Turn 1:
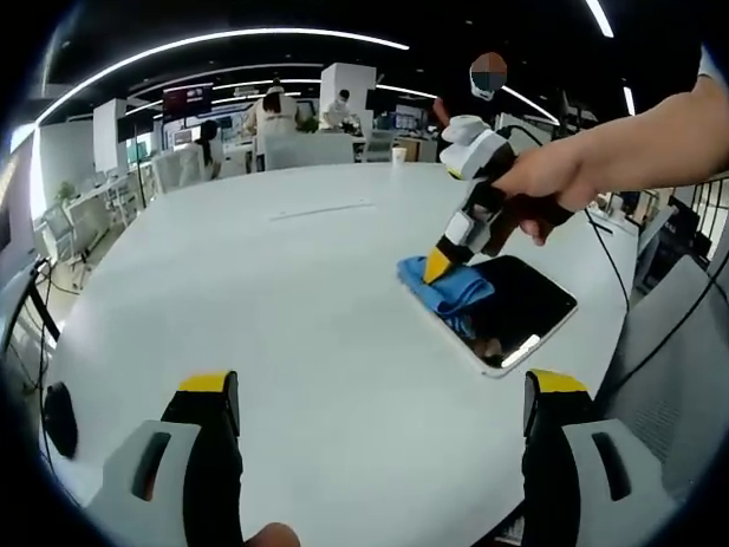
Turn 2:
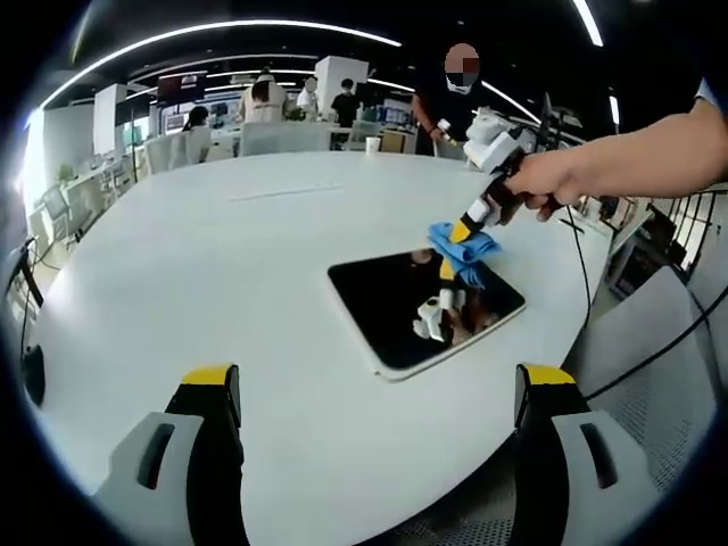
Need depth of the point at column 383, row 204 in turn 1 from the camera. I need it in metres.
0.617

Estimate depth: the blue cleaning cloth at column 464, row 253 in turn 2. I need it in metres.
0.335

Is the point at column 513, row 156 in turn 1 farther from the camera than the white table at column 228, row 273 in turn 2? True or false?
false

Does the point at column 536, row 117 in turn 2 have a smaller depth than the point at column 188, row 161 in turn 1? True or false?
false

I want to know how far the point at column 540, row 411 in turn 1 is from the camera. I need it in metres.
0.064

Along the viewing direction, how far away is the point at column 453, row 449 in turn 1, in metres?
0.148

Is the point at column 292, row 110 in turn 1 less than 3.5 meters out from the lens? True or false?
true

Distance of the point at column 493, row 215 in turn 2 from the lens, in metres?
0.300

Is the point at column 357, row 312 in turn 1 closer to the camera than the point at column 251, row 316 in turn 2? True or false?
false

